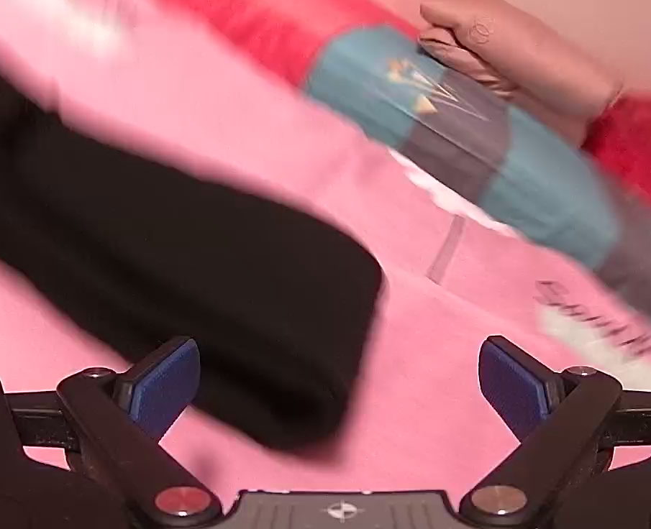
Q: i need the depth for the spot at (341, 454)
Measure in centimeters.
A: It's roughly 21.2 centimeters from the lens.
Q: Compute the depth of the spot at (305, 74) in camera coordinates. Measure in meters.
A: 0.869 meters, roughly.
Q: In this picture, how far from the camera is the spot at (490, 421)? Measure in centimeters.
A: I'd say 26.5 centimeters.
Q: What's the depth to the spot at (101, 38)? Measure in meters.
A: 0.381 meters, roughly.
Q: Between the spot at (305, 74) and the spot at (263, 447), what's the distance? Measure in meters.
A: ~0.775 meters
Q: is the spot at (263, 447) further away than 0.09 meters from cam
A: yes
